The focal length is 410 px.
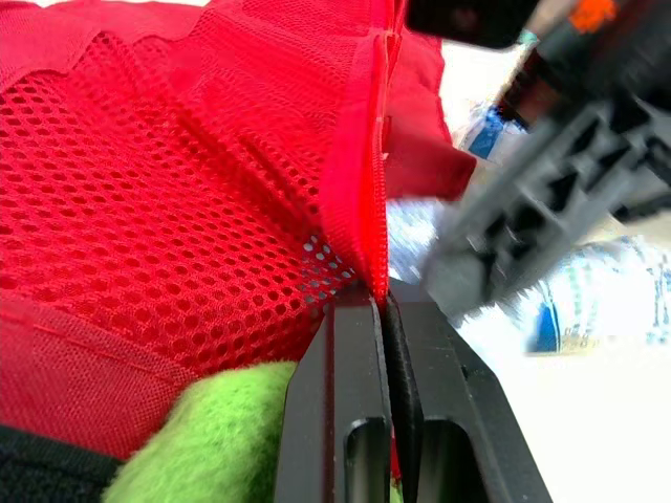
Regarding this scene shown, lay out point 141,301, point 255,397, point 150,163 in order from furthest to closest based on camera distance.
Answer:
point 150,163, point 141,301, point 255,397

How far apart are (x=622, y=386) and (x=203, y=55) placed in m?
0.186

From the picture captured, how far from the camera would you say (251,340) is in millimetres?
94

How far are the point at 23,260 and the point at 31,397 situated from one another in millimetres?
30

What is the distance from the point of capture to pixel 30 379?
7.4 cm

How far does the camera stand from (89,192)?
0.104 m

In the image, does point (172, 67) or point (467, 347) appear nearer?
point (467, 347)

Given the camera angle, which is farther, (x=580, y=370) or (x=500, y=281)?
(x=580, y=370)

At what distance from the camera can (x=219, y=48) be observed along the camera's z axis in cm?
15.7

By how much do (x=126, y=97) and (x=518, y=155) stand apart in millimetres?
123

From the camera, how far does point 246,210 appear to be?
0.390 feet

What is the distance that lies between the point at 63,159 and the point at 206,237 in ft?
0.145

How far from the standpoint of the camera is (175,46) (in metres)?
0.156

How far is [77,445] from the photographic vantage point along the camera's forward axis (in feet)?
0.237

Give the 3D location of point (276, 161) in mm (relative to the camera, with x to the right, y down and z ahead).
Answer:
(-18, -26, 122)

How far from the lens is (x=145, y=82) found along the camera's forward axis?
0.462ft

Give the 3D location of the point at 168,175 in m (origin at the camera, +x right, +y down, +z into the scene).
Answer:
(-0.049, -0.022, 0.120)

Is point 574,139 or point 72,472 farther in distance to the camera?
point 574,139

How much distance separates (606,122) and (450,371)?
0.257 feet

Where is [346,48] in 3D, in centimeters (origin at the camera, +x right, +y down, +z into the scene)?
(0.4, -7.8, 15.8)

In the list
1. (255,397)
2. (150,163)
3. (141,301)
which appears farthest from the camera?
(150,163)

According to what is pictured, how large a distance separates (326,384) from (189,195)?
7.7 centimetres

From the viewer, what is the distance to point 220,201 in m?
0.119
